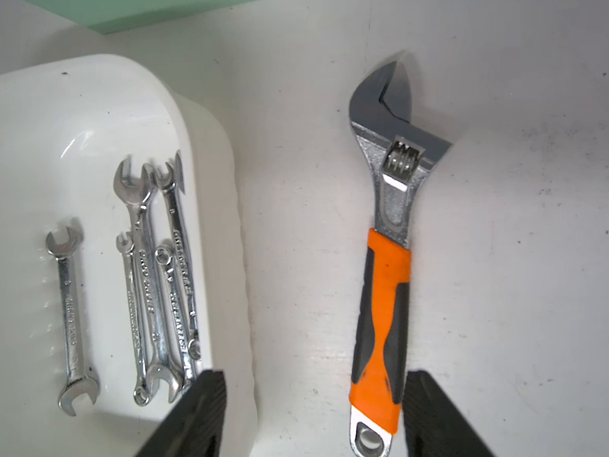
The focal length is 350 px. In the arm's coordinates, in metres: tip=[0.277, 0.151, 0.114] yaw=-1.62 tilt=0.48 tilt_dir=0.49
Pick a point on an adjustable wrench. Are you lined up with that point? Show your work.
Adjustable wrench: at (385, 301)
Spot straight below the gripper: (356, 276)
Error right in the picture ≈ 0.017 m
Error up in the picture ≈ -0.008 m
Picture right, in the arm's axes = (cos(yaw), sin(yaw)) = (cos(-1.62), sin(-1.62)) = (-0.049, -0.999)
Picture up, in the arm's axes = (-sin(yaw), cos(yaw)) = (0.999, -0.049)
Move = error right · picture right + error up · picture up = 0.017 · (-0.049, -0.999) + (-0.008) · (0.999, -0.049) = (-0.009, -0.017) m
Goal = tip + move = (0.277, 0.151) + (-0.009, -0.017) = (0.268, 0.134) m
Distance to move = √((-0.009)² + (-0.017)²) = 0.019 m
Lined up (within 0.02 m)? 0.019 < 0.02, so yes
